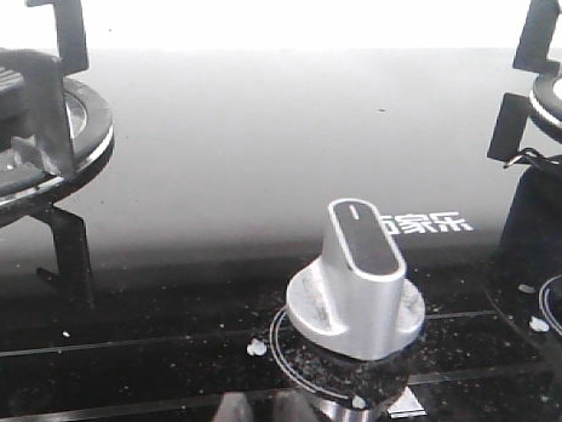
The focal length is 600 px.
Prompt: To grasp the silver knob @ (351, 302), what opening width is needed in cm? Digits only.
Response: 3.6

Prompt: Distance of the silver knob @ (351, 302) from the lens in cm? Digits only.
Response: 16.3

